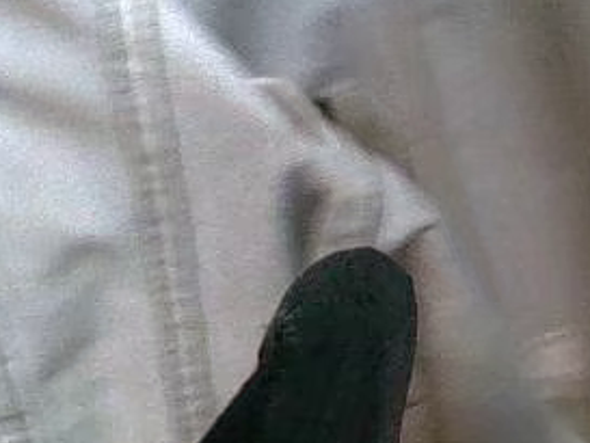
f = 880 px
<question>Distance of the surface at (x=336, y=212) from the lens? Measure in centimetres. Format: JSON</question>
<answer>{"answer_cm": 16.5}</answer>
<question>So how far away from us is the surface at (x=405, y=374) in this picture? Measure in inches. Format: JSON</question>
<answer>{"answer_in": 3.4}</answer>
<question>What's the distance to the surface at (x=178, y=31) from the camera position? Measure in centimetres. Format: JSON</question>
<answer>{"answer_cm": 16.4}</answer>
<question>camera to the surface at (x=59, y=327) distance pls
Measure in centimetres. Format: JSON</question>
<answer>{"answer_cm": 18.6}</answer>
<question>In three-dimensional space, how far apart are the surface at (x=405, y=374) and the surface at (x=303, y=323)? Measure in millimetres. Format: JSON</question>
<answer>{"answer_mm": 12}</answer>
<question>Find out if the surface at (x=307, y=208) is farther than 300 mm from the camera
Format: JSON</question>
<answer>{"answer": false}</answer>
